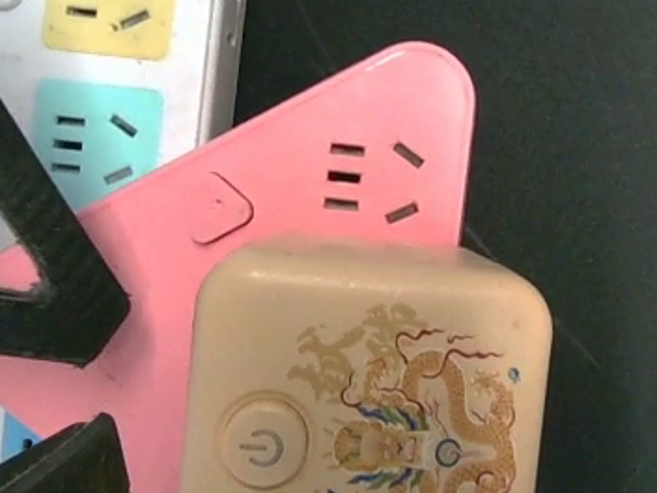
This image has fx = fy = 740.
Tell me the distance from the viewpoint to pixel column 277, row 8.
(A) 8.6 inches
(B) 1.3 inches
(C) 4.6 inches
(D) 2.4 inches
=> (A)
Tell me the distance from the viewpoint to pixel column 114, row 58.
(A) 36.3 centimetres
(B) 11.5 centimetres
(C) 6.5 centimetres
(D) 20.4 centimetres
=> (D)
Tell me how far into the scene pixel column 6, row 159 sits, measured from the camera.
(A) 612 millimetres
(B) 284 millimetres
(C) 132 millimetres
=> (C)
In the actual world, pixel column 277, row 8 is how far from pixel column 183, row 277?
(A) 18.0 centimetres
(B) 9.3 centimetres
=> (B)
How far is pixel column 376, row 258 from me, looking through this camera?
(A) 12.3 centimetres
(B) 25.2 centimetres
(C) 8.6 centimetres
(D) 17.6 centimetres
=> (A)
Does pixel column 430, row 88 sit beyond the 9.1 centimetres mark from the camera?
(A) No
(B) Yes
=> (B)
